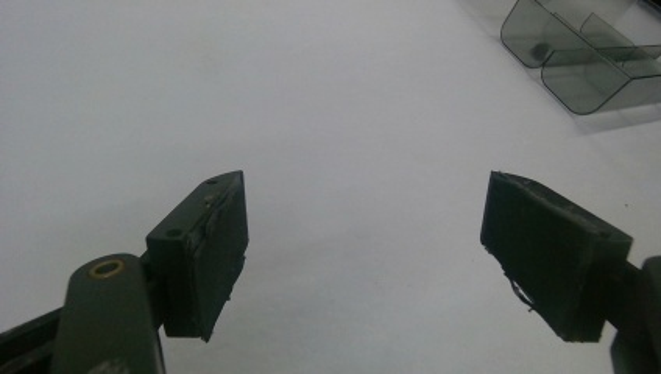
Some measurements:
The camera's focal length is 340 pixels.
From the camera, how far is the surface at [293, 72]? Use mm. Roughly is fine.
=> 238 mm
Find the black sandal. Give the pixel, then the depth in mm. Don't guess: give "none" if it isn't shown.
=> none
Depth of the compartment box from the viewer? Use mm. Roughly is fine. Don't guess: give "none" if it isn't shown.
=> 267 mm
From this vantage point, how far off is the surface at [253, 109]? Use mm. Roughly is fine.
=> 209 mm
